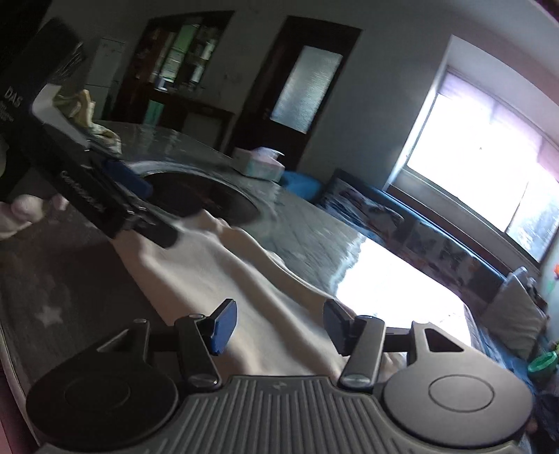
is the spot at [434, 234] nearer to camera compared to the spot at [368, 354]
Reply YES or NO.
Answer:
NO
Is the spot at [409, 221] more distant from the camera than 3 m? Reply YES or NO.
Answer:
NO
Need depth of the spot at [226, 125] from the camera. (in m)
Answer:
2.52 m
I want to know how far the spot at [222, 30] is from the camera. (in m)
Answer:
2.39 m
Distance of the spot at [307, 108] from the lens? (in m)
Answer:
2.44 m
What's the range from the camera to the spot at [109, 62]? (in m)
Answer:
2.67 m
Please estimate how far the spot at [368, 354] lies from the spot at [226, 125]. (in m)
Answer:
2.82 m
